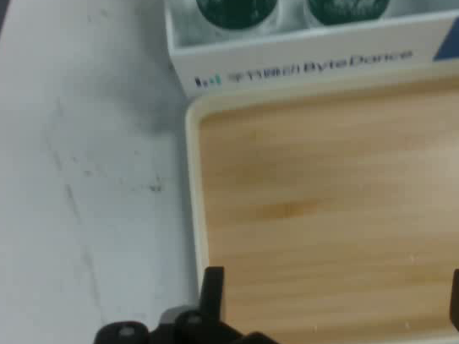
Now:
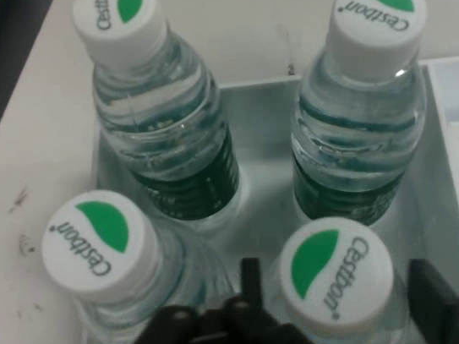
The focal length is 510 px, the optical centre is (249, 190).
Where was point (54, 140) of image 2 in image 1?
out of view
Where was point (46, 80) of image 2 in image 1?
out of view
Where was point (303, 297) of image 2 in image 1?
out of view
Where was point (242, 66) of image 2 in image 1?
out of view
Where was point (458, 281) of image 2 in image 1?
out of view
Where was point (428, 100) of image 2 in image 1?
out of view
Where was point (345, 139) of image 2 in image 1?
out of view
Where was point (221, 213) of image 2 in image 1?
out of view
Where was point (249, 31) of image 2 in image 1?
out of view
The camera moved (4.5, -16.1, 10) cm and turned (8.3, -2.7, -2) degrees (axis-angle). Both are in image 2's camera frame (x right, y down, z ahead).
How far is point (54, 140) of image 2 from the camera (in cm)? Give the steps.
Match in image 1: out of view, so can't triangulate
Estimated depth ≈ 38.7 cm
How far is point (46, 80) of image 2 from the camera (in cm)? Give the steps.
Match in image 1: out of view, so can't triangulate
Estimated depth ≈ 40.9 cm
